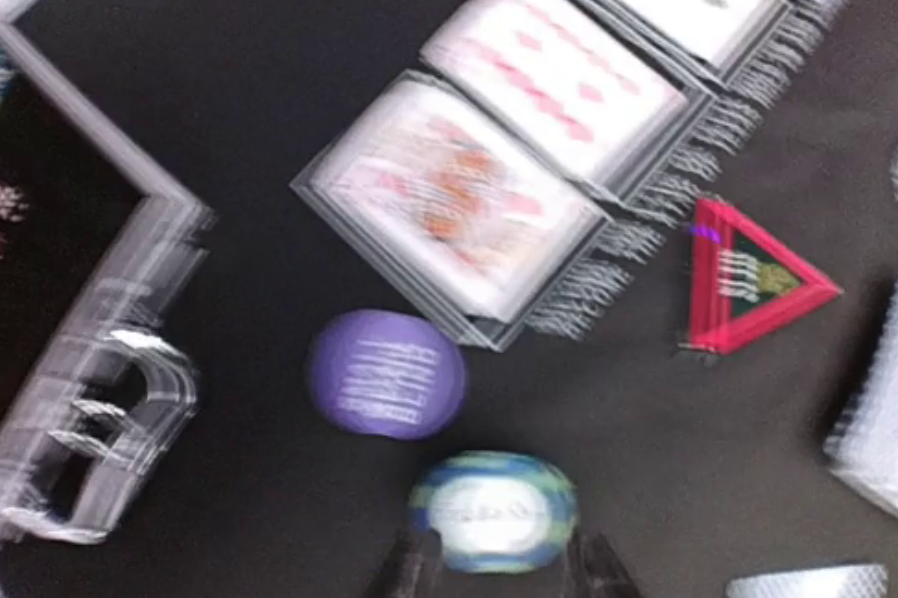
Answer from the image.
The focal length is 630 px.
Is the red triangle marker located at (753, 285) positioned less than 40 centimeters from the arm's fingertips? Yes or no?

Yes.

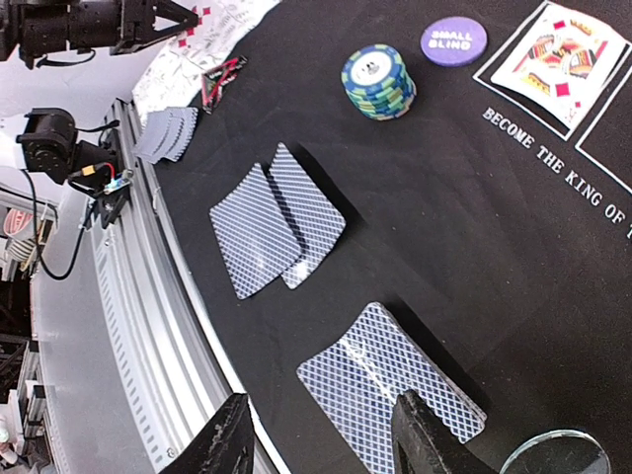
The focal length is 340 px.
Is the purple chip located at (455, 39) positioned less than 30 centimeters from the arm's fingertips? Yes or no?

Yes.

